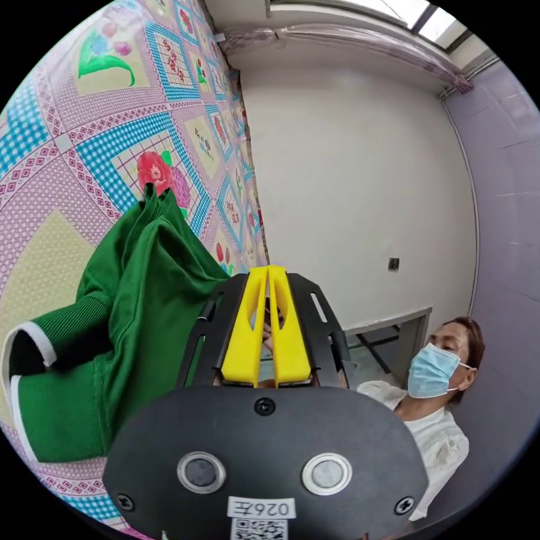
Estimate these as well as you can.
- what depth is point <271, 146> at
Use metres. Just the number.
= 1.22
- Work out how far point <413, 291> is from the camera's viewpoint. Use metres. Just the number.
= 1.40
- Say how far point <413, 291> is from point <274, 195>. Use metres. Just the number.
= 1.60
